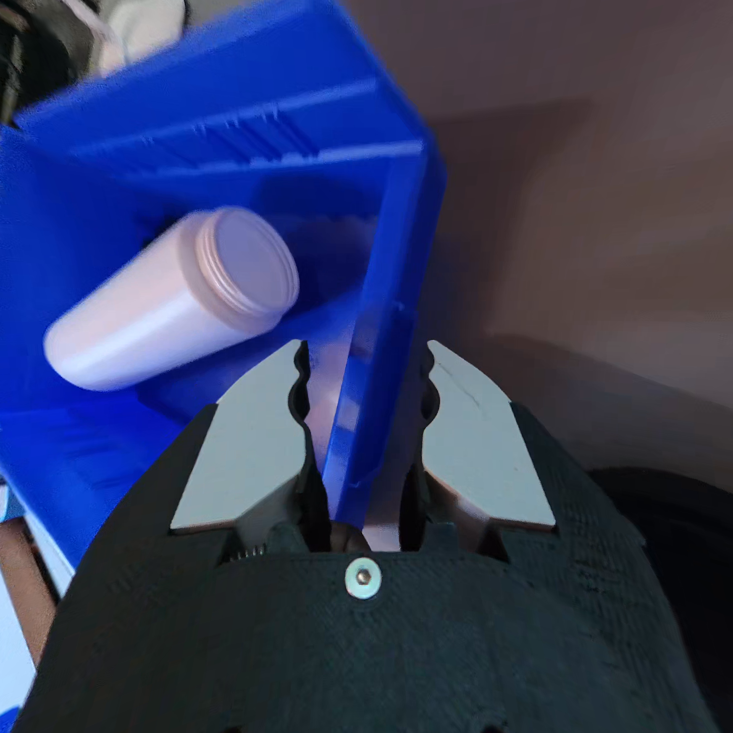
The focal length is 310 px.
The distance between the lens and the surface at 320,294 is 20 cm.
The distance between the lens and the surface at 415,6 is 17 cm.
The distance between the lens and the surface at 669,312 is 12 cm.
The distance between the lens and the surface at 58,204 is 23 cm.
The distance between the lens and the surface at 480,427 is 8 cm.
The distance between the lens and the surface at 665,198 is 12 cm.
